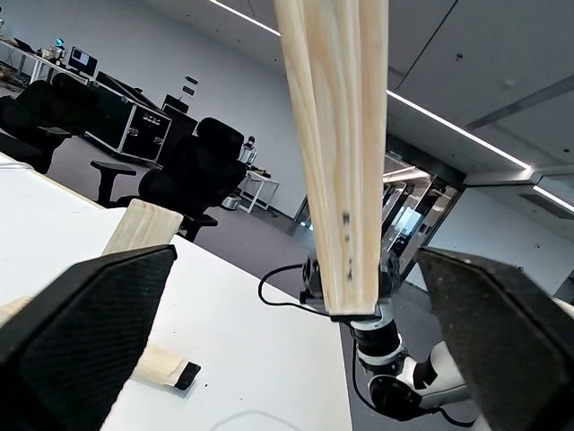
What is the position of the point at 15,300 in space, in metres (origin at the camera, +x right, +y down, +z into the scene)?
(-0.353, 0.083, 0.341)

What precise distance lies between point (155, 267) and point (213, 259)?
673mm

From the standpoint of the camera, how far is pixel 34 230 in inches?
19.27

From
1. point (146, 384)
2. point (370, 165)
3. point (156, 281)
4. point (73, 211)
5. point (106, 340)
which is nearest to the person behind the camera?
point (106, 340)

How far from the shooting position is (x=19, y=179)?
626mm

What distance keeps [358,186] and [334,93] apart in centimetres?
4.1

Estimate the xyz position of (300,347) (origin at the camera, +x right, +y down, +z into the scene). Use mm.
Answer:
(15, 233, 564)

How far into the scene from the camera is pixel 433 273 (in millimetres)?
84

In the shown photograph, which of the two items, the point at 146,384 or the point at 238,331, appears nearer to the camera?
the point at 146,384

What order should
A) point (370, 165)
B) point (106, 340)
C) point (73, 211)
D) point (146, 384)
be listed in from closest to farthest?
point (106, 340)
point (370, 165)
point (146, 384)
point (73, 211)

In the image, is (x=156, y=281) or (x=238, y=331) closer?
(x=156, y=281)

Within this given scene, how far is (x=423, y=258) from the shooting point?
0.088 metres

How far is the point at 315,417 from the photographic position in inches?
16.33

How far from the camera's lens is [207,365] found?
1.329 ft

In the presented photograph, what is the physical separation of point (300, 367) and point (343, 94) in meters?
0.498

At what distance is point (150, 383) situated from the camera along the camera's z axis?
336 millimetres

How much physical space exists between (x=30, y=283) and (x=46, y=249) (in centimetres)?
10.3

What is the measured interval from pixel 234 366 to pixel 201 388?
69mm

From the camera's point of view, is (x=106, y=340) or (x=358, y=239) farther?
(x=358, y=239)

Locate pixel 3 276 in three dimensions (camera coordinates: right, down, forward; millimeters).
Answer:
(-398, 57, 368)

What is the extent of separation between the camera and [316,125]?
0.367 feet

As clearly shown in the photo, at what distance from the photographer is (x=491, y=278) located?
2.45 inches

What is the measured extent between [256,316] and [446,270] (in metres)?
0.553
